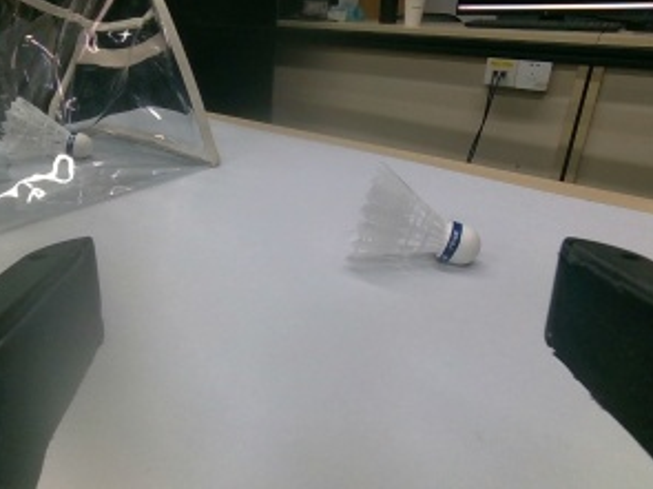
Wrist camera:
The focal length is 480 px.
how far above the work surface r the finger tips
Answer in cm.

10.0 centimetres

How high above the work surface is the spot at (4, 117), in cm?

7.4 centimetres

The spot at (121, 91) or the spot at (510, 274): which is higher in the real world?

The spot at (121, 91)

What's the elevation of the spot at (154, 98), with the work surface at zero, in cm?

6.6 centimetres

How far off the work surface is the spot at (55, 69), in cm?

10.1 centimetres

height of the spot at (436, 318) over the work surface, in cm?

0.0 centimetres

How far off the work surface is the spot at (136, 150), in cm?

1.9 centimetres

